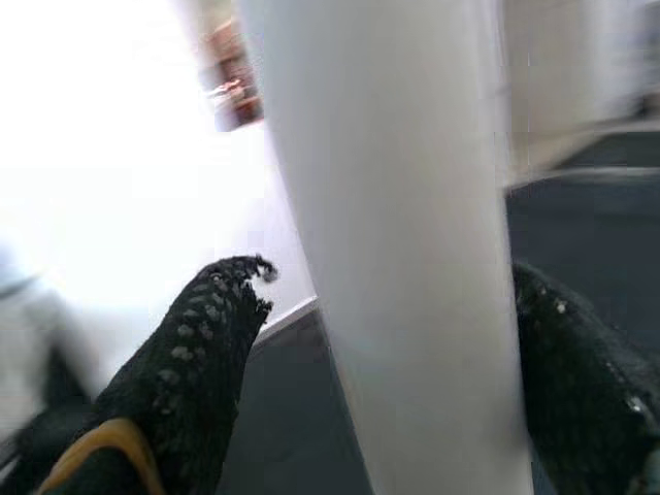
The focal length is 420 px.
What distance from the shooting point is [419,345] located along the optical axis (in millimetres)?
63

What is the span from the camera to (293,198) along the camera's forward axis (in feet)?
0.209

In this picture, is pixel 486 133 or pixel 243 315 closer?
pixel 486 133

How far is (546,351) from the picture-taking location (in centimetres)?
7.0

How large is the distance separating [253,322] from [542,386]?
0.176 ft

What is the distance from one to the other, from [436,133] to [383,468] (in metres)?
0.059

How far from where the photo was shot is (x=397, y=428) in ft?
0.231

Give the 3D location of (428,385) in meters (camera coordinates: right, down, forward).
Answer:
(0.016, 0.023, 0.065)

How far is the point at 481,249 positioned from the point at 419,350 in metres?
0.018

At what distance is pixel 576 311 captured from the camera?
0.226 ft

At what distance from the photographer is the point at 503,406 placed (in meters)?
0.067

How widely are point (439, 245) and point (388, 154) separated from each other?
0.049 ft

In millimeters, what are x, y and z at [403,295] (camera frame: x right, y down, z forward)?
(11, 8, 61)

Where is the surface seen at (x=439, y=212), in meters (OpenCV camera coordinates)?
(0.015, -0.004, 0.057)

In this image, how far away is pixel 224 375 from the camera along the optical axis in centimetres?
7.0

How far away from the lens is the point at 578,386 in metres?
0.064

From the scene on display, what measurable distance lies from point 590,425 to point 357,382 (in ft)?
0.116

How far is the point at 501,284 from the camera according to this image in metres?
0.064

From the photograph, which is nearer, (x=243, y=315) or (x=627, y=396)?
(x=627, y=396)
